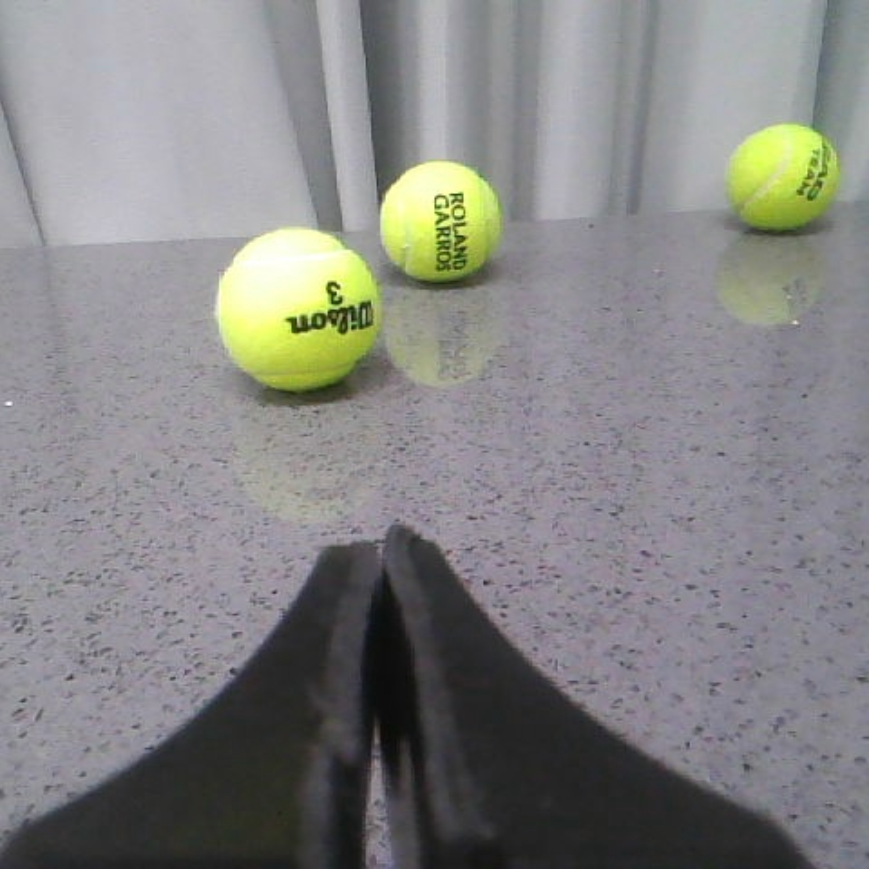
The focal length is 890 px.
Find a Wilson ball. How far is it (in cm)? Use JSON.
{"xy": [297, 297], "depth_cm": 34.5}
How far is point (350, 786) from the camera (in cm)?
7.4
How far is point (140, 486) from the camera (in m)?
0.318
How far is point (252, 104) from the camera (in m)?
0.606
